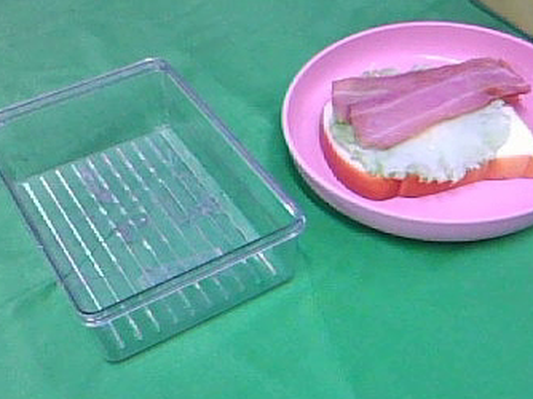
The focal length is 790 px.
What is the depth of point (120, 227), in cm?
50.3
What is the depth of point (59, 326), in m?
0.454
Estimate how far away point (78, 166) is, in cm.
54.1
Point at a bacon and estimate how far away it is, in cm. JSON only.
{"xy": [388, 109], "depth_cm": 52.1}
